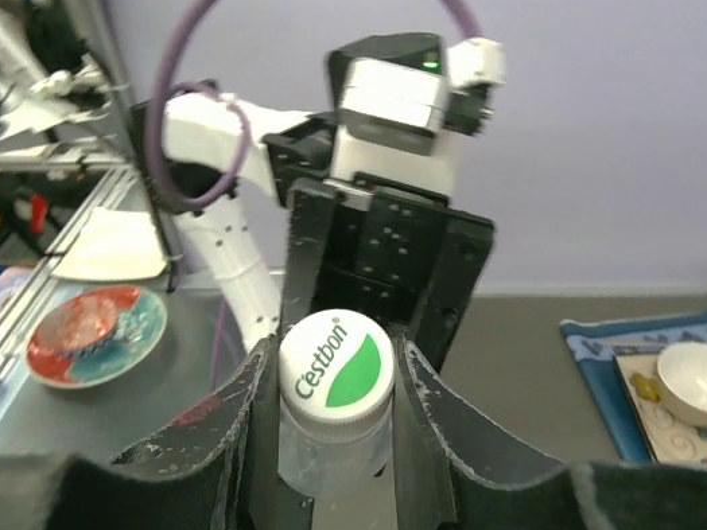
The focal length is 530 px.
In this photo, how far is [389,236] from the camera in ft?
0.832

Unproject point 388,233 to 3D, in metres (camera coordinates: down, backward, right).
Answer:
(-0.015, -0.253, 0.017)

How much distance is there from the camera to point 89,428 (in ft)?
2.404

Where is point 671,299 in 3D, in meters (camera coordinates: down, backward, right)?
(0.058, -0.872, 0.532)

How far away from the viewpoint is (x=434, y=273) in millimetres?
243

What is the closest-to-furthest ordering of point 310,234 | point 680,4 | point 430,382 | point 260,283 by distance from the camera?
point 430,382, point 310,234, point 260,283, point 680,4

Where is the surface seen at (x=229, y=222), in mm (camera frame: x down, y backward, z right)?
(-47, -588, -137)

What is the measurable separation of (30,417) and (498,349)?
701 millimetres

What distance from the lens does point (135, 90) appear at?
76.5 centimetres

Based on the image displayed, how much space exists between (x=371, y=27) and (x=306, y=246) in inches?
21.43

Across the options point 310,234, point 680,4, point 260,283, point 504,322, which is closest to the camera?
point 310,234

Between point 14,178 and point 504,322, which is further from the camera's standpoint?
point 14,178

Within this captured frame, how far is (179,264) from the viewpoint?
96.6cm

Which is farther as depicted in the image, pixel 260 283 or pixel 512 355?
pixel 512 355

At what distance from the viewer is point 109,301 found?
850 millimetres

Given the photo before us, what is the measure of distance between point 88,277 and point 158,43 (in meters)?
0.457

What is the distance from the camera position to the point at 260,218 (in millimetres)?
904

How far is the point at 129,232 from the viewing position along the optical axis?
3.476 ft

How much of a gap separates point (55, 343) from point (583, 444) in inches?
30.23

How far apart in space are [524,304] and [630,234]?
21.8 cm

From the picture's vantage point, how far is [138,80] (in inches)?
29.78

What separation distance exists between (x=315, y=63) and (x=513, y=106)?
0.941 feet

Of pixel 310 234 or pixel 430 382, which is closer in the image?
pixel 430 382
